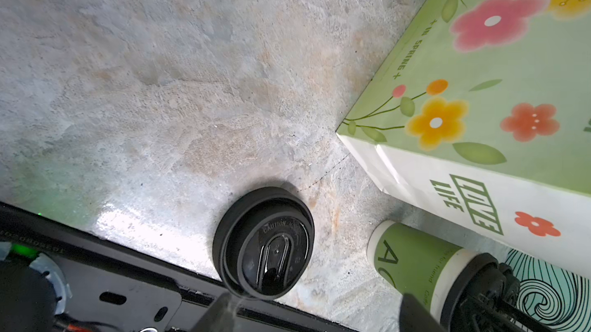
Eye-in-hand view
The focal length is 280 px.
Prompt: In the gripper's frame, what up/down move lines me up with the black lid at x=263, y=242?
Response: Down by 3.0 inches

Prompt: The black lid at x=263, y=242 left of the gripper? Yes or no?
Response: Yes

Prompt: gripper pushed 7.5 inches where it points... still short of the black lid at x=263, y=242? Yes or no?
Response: No

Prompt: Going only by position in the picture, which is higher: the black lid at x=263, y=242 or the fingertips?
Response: The black lid at x=263, y=242

